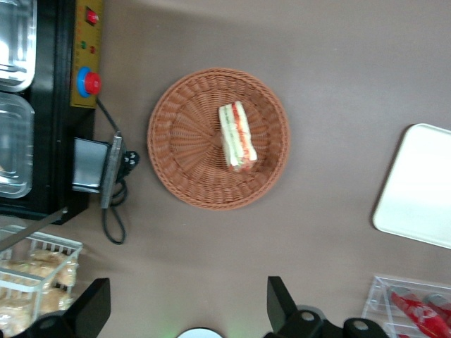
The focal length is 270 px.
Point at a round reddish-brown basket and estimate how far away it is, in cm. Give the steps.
Pixel: (176, 141)
Edges: (146, 139), (289, 139)
Apparent span = 289 - 146 = 143 px
Real span: about 29.4 cm
Depth = focal length * real span / apparent span = 270 * 29.4 / 143 = 55.5 cm
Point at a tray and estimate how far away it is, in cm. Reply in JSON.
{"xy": [416, 190], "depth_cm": 63.4}
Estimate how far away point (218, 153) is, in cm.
60.9
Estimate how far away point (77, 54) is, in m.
0.472
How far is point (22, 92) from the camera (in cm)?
44.3
